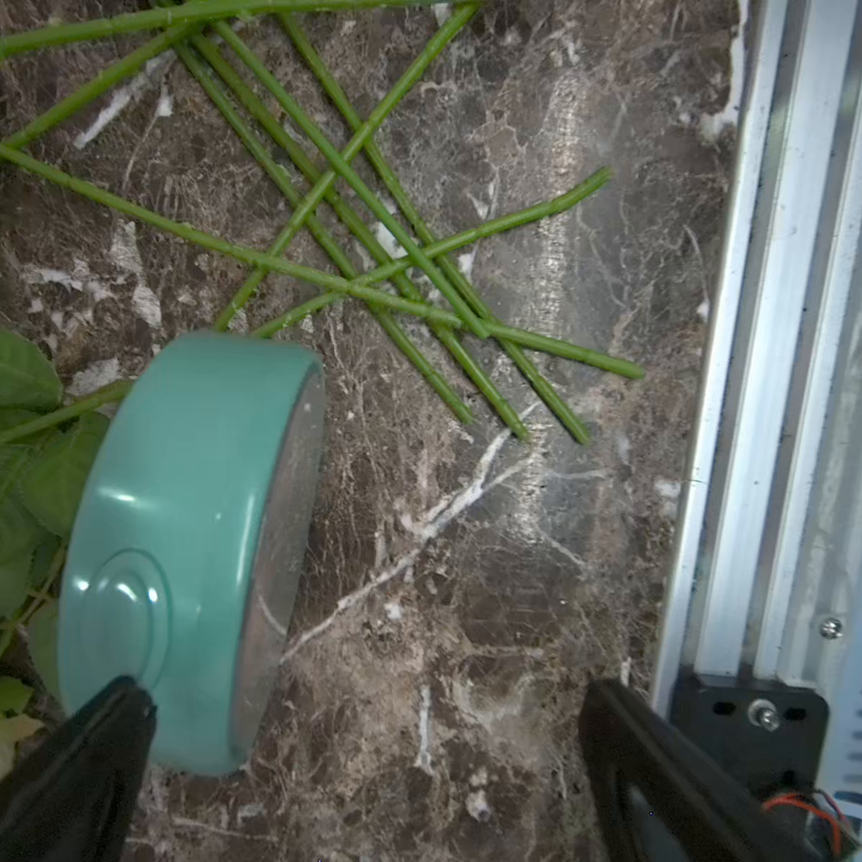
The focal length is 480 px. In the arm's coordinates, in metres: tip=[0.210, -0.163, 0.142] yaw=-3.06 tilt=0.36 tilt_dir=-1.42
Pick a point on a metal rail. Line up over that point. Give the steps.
Metal rail: at (809, 373)
Where the gripper would land: (371, 511)
Gap right in the picture ≈ 0.202 m
Gap up in the picture ≈ 0.059 m
Picture right, in the arm's axes = (cos(yaw), sin(yaw)) = (cos(-3.06), sin(-3.06)) = (-0.997, -0.082)
Picture up, in the arm's axes = (-sin(yaw), cos(yaw)) = (0.082, -0.997)
Move = gap right · picture right + gap up · picture up = 0.202 · (-0.997, -0.082) + 0.059 · (0.082, -0.997) = (-0.197, -0.075) m
New position = tip + move = (0.210, -0.163) + (-0.197, -0.075) = (0.013, -0.238) m
Distance to move = √((-0.197)² + (-0.075)²) = 0.211 m
Lined up to begin with (within 0.02 m)? 0.211 ≥ 0.02, so no
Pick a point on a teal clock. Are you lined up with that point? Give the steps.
Teal clock: at (183, 537)
Where the gripper would land: (371, 511)
Gap right in the picture ≈ -0.040 m
Gap up in the picture ≈ 0.026 m, ignoring height (the point only appears below the landing spot because of the viewpoint)
Picture right, in the arm's axes = (cos(yaw), sin(yaw)) = (cos(-3.06), sin(-3.06)) = (-0.997, -0.082)
Picture up, in the arm's axes = (-sin(yaw), cos(yaw)) = (0.082, -0.997)
Move = gap right · picture right + gap up · picture up = -0.040 · (-0.997, -0.082) + 0.026 · (0.082, -0.997) = (0.042, -0.023) m
New position = tip + move = (0.210, -0.163) + (0.042, -0.023) = (0.252, -0.186) m
Distance to move = √(0.042² + (-0.023)²) = 0.048 m
Lined up (within 0.02 m)? 0.048 ≥ 0.02, so no
